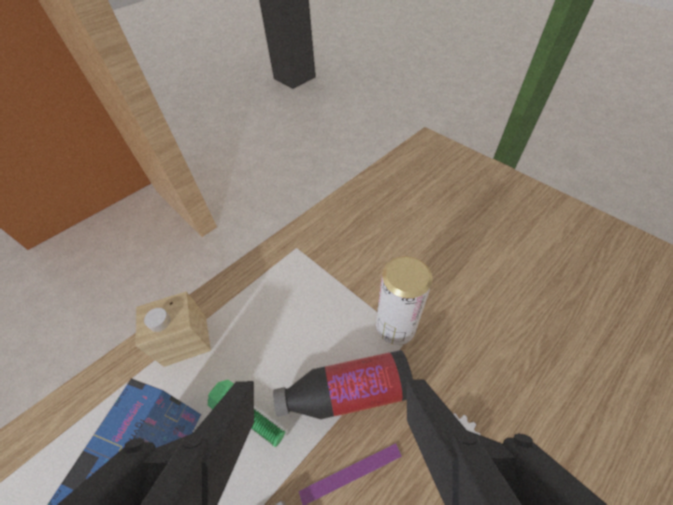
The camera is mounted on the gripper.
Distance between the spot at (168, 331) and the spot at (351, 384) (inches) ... 8.7 inches
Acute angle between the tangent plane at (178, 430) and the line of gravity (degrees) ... 0°
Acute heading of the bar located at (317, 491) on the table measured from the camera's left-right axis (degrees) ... 22°
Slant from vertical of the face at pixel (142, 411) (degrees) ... 89°
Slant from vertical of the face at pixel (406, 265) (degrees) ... 90°
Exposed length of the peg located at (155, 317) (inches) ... 0.5 inches
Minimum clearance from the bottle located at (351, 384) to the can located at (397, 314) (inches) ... 0.7 inches
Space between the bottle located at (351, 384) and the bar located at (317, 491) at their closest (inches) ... 1.6 inches
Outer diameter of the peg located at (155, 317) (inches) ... 1.0 inches
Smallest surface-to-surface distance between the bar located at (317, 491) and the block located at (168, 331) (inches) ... 8.0 inches
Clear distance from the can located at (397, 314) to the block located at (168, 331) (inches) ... 8.9 inches
